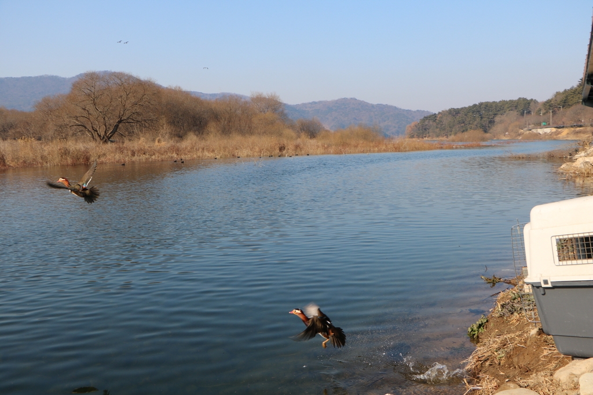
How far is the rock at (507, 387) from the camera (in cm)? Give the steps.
Edges: (494, 393), (520, 386)
Physical size ≈ 24.5 cm
Apparent size = √((520 - 494)² + (393 - 386)²) = 27 px
Focal length ≈ 490 px
Distance = focal length × physical size / apparent size = 490 × 24.5 / 27 = 444.6 cm
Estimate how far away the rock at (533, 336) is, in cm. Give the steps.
Edges: (541, 328), (526, 345)
Physical size ≈ 23.2 cm
Apparent size = √((541 - 526)² + (345 - 328)²) = 23 px
Distance = focal length × physical size / apparent size = 490 × 23.2 / 23 = 494.3 cm
